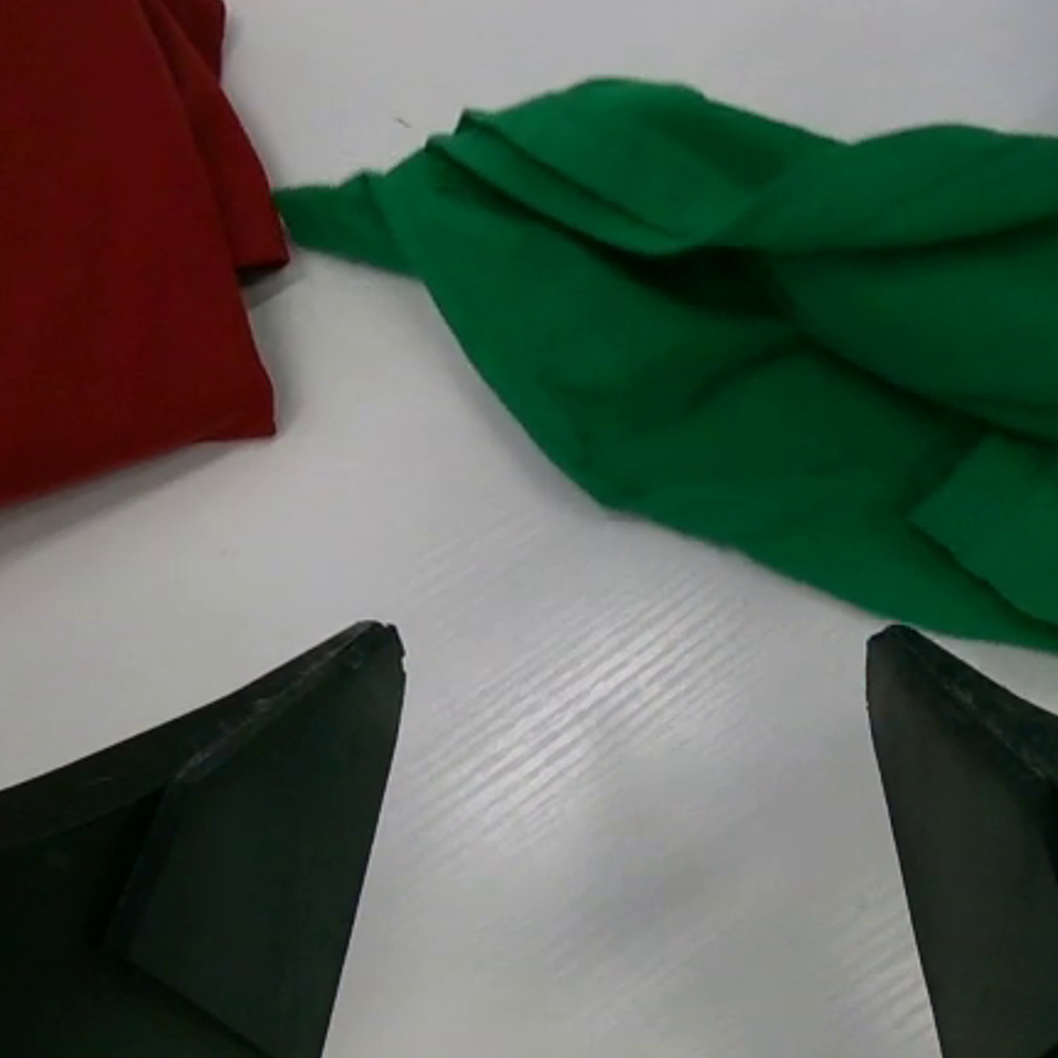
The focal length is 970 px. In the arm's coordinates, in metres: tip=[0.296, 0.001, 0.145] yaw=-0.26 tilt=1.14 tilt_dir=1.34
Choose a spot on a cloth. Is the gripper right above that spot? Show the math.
Cloth: at (77, 202)
Where the gripper would land: (690, 705)
Gap right in the image ≈ -0.171 m
Gap up in the image ≈ 0.141 m
Image right, in the arm's axes = (cos(yaw), sin(yaw)) = (cos(-0.26), sin(-0.26)) = (0.966, -0.257)
Image up, in the arm's axes = (-sin(yaw), cos(yaw)) = (0.257, 0.966)
Move = gap right · image right + gap up · image up = -0.171 · (0.966, -0.257) + 0.141 · (0.257, 0.966) = (-0.129, 0.180) m
Goal = tip + move = (0.296, 0.001) + (-0.129, 0.180) = (0.167, 0.181) m
Distance to move = √((-0.129)² + 0.180²) = 0.221 m
Lined up (within 0.02 m)? 0.221 ≥ 0.02, so no
